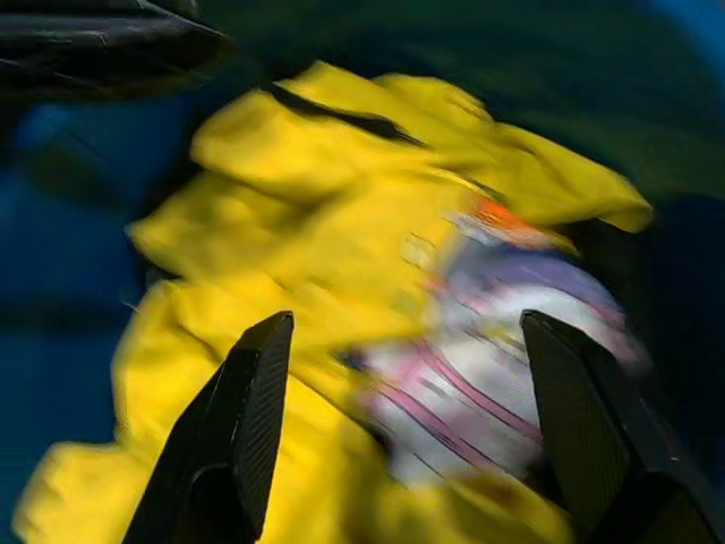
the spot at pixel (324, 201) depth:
208 millimeters.
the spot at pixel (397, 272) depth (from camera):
186 millimeters.
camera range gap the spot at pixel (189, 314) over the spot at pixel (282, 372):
91 millimeters.
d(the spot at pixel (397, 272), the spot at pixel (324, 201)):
50 millimeters.
